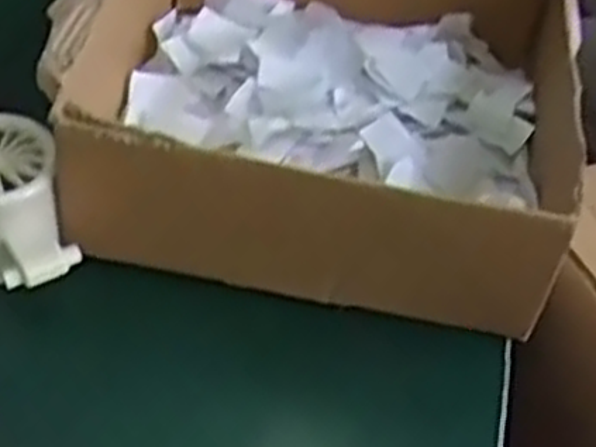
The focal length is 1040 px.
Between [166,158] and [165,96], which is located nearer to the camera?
[166,158]

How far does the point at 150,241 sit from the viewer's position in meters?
0.42

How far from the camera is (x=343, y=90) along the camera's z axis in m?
0.47

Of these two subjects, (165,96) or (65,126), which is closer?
(65,126)

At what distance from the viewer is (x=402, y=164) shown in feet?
1.49

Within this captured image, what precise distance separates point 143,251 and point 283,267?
0.06m

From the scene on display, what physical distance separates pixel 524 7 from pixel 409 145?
4.35 inches

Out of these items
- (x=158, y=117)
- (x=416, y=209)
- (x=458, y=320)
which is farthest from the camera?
(x=158, y=117)

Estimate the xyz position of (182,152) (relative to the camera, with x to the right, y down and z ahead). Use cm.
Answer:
(-4.3, -2.6, 38.3)

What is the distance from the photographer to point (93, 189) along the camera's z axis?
1.315 ft

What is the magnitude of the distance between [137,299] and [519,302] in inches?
6.19

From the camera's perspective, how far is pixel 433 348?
1.425 ft

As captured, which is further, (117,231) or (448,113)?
(448,113)

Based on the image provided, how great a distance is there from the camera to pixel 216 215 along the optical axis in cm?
40.3

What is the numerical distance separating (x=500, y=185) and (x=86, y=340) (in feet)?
0.65

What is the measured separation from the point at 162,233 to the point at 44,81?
7.6cm

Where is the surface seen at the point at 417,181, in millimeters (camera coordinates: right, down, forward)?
(52, -18, 454)

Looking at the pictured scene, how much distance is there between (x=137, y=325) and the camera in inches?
17.44

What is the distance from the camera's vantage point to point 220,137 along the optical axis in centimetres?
46.2

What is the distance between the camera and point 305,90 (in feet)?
1.56

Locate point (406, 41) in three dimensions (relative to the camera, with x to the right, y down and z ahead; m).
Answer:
(0.053, -0.088, 0.507)

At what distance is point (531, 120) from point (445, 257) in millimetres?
135

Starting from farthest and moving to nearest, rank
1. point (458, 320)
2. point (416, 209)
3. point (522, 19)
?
point (522, 19) → point (458, 320) → point (416, 209)
